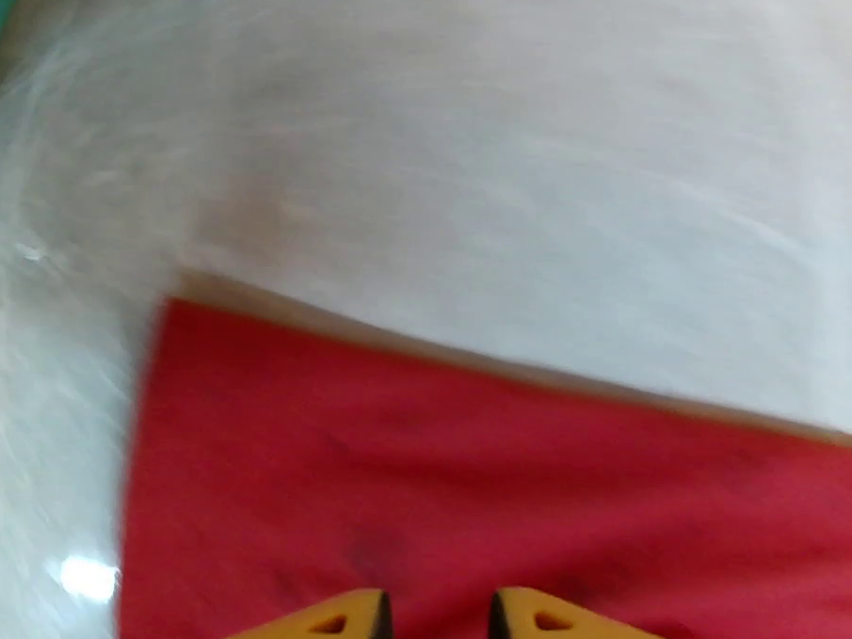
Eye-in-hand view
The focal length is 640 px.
tool tip to the cloth @ (298,469): 56 mm.
